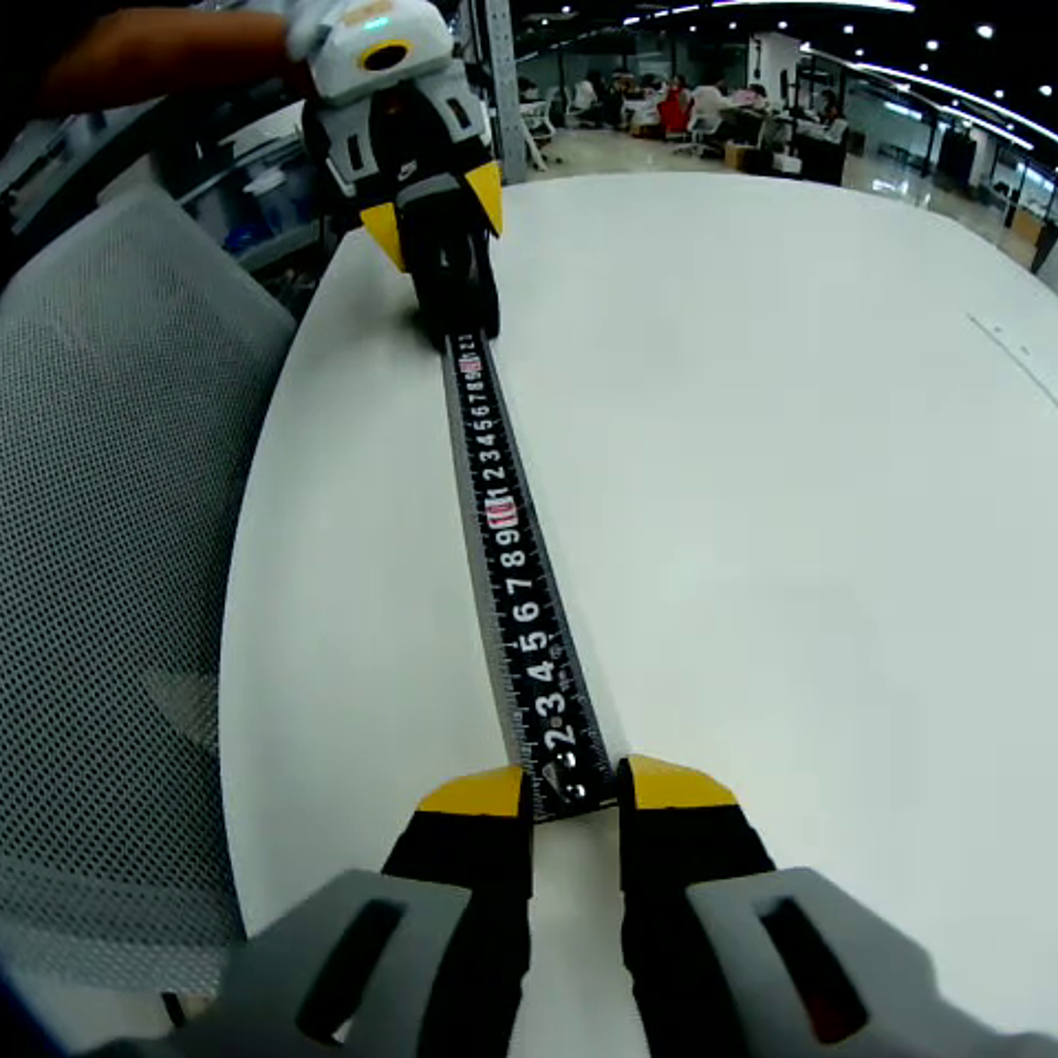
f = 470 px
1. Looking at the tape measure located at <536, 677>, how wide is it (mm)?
27
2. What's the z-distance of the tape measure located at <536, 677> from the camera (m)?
0.130
